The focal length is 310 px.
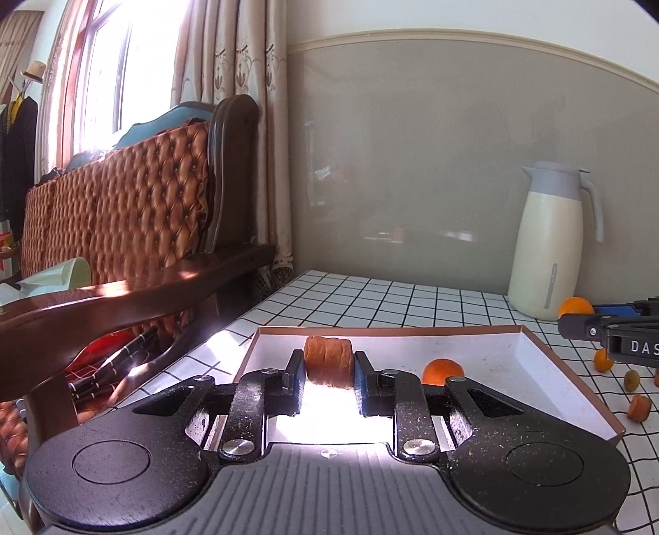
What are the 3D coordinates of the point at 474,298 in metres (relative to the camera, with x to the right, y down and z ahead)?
(0.282, 0.028, 0.552)

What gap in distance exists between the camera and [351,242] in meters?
0.69

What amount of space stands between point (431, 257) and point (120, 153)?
0.86m

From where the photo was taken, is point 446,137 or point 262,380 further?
point 446,137

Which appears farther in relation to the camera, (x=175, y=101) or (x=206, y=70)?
(x=175, y=101)

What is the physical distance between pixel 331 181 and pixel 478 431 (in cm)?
66.0

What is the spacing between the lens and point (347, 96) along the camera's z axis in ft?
1.94

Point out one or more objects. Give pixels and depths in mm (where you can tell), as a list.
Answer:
- bright window (103, 74)
- dark wooden chair (157, 255): 586 mm

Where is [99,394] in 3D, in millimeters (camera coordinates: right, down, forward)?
(-407, 195, 405)

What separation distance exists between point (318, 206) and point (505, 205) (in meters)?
0.41

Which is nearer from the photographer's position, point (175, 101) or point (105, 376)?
point (105, 376)

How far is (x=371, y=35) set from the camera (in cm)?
52.1

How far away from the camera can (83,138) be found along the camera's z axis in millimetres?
1219

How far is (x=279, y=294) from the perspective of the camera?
0.56 metres

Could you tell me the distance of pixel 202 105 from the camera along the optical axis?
0.61 metres

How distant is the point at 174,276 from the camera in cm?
43.4

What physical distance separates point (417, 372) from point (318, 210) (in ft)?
1.54

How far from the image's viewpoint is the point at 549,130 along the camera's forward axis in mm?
457
